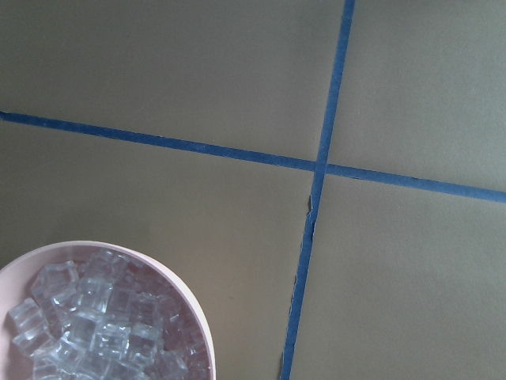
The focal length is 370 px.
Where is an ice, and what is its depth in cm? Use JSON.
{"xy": [93, 290], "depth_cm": 30.8}
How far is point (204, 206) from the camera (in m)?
0.366
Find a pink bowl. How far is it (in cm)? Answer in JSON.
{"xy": [16, 276], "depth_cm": 29.4}
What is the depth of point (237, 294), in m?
0.357
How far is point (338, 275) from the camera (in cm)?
35.2
